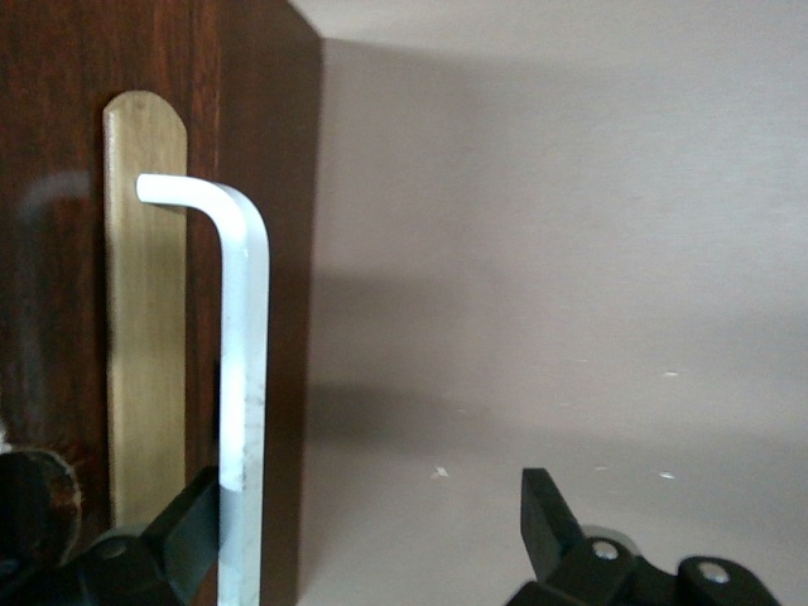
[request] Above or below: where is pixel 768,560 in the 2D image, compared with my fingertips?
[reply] Pixel 768,560 appears below the fingertips in the 2D image.
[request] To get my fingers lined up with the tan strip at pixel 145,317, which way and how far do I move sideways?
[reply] For the tan strip at pixel 145,317: 69 millimetres left.
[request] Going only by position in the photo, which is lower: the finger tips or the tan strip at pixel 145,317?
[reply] The finger tips are lower in the photo.
